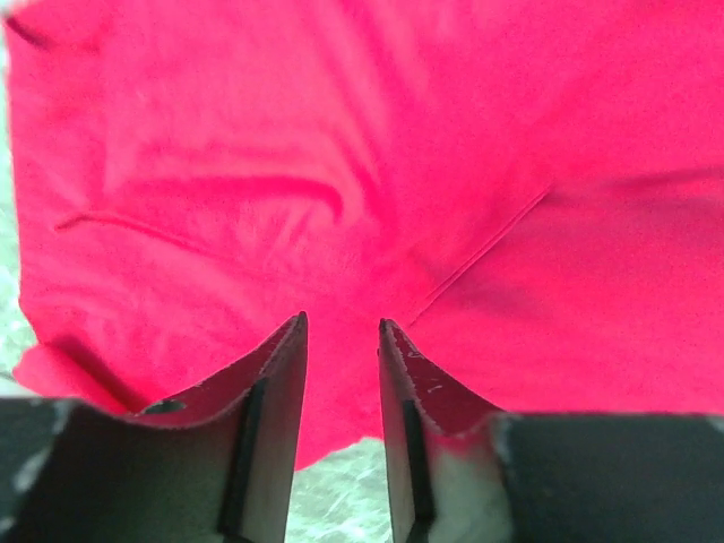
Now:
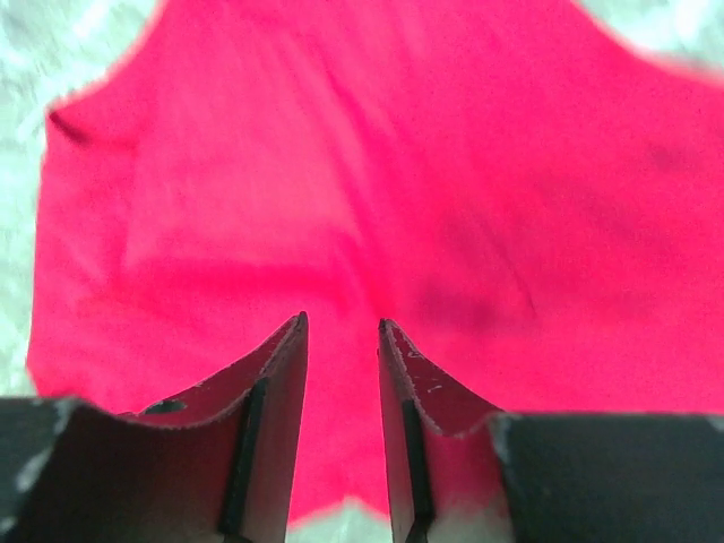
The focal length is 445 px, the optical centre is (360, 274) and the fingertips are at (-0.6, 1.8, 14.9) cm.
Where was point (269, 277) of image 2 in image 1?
[260, 186]
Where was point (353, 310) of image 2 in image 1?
[354, 216]
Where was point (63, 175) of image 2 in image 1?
[30, 88]
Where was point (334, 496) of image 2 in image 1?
[351, 431]
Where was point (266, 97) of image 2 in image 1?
out of view
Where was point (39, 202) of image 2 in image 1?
[10, 122]
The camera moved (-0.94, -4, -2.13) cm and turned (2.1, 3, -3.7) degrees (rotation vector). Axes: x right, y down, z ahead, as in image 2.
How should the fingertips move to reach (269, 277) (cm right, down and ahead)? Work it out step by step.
Same point in image 1: (260, 186)
Lens distortion: small
Corrected for the turn = (260, 186) rotated by (-2.1, -3, 3.7) degrees = (241, 195)
Parallax in y = 195 - 277 = -82 px
Pixels from centre = 195 - 274 = -79 px
Depth = (focal length · move down - pixels from centre · move ahead) / parallax = (445 · (-4) - (-79) · (-2.13)) / (-82) = (-1780 - 168.27) / (-82) = -1948.27 / (-82) = 23.8 cm
Right of the camera = (x - centre x) · depth / focal length = (269 - 360) · 23.8 / 445 = -4.9 cm
Down from the camera = (y - centre y) · depth / focal length = (277 - 274) · 23.8 / 445 = 0.2 cm
From the fingertips = (right, down, depth) - fingertips = (-4.9, 0.2, 23.8) - (-0.6, 1.8, 14.9) = (-4.3, -1.6, 8.9) cm
Would closing now pinch that exact spot? no
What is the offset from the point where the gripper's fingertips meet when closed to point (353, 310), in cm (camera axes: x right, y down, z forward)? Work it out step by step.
Same point in image 1: (354, 216)
Lens distortion: small
Corrected for the turn = (354, 216) rotated by (-2.1, -3, 3.7) degrees = (334, 231)
Parallax in y = 231 - 310 = -79 px
Pixels from centre = 231 - 274 = -43 px
Depth = (focal length · move down - pixels from centre · move ahead) / parallax = (445 · (-4) - (-43) · (-2.13)) / (-79) = (-1780 - 91.59) / (-79) = -1871.59 / (-79) = 23.7 cm
Right of the camera = (x - centre x) · depth / focal length = (353 - 360) · 23.7 / 445 = -0.4 cm
Down from the camera = (y - centre y) · depth / focal length = (310 - 274) · 23.7 / 445 = 1.9 cm
From the fingertips = (right, down, depth) - fingertips = (-0.4, 1.9, 23.7) - (-0.6, 1.8, 14.9) = (0.2, 0.1, 8.8) cm
Would closing now pinch that exact spot? no
